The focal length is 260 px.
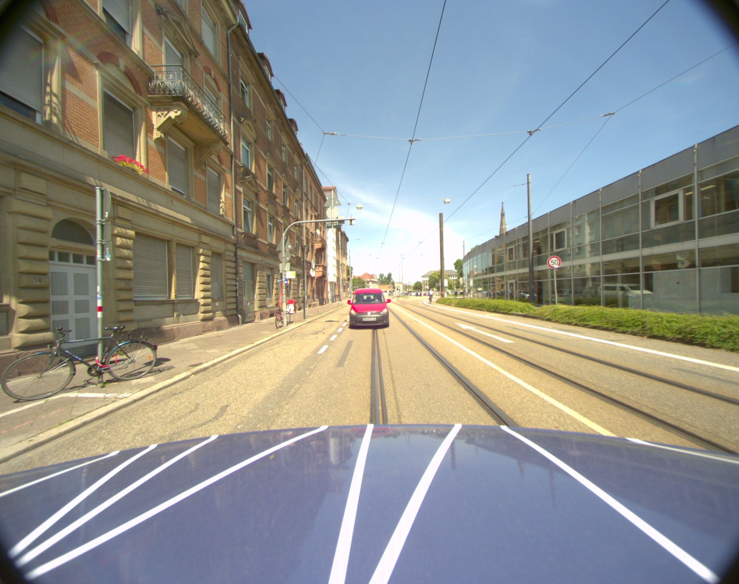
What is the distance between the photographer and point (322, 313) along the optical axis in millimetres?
21241

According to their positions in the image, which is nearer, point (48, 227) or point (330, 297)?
point (48, 227)

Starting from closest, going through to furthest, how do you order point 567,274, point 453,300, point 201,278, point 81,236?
1. point 81,236
2. point 201,278
3. point 567,274
4. point 453,300

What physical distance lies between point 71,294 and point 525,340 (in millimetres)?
12284

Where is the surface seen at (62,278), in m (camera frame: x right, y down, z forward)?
(-7.01, -0.37, 5.89)

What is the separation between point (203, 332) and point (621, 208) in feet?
68.9

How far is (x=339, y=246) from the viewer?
172 feet

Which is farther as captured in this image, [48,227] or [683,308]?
[683,308]

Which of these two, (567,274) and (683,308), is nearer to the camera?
(683,308)

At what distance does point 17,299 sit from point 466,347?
9901mm

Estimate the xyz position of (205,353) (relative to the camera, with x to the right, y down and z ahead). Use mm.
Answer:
(-4848, 1701, 7607)

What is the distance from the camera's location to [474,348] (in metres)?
7.36

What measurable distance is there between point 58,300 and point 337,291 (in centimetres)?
4202

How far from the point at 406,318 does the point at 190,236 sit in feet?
38.1

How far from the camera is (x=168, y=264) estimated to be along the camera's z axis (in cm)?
867

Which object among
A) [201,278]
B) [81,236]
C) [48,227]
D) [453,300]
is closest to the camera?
[48,227]

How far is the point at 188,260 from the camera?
9.82m

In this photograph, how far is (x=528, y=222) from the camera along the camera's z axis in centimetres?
2109

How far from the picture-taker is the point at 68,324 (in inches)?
237

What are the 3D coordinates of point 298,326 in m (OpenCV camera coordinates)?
(-3.66, 1.63, 13.19)

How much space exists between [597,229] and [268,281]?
20.7 m

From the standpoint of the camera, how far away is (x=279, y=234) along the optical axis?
18.6 m

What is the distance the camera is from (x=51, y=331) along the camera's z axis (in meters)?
5.67
